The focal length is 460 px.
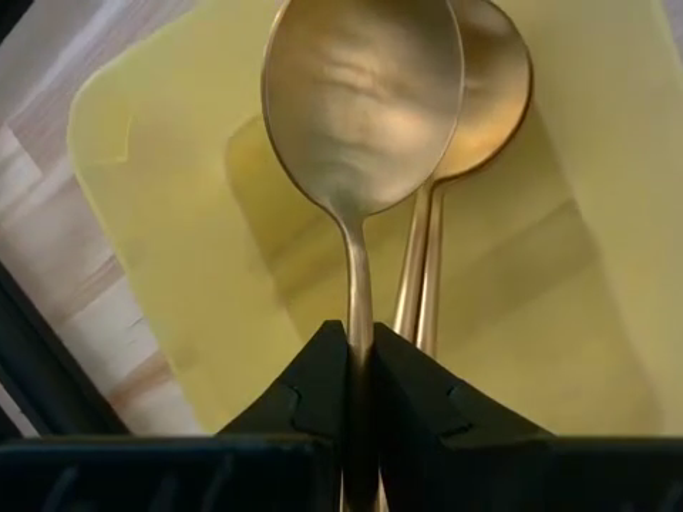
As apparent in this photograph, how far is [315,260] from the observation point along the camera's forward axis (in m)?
0.17

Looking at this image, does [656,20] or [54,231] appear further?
[54,231]

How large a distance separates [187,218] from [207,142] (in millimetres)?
31

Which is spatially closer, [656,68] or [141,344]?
[656,68]

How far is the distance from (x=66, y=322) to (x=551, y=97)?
21.2 cm

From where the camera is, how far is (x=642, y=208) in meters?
0.15

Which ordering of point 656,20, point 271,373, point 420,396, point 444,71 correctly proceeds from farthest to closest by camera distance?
point 271,373
point 656,20
point 444,71
point 420,396

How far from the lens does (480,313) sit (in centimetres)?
16.7

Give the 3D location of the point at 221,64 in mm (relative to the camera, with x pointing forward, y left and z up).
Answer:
(166, 44, 70)

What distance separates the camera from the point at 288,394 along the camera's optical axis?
0.07 m

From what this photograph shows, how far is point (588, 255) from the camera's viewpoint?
157 millimetres

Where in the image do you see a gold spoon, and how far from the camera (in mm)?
(362,105), 93 mm

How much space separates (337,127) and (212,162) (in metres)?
0.10

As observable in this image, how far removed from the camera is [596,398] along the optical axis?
165mm

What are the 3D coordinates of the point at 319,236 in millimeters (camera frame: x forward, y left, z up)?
(171, 9, 7)

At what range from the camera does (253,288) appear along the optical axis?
0.18 metres

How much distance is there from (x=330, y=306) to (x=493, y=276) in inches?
2.33

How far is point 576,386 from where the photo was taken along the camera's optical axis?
0.542 ft
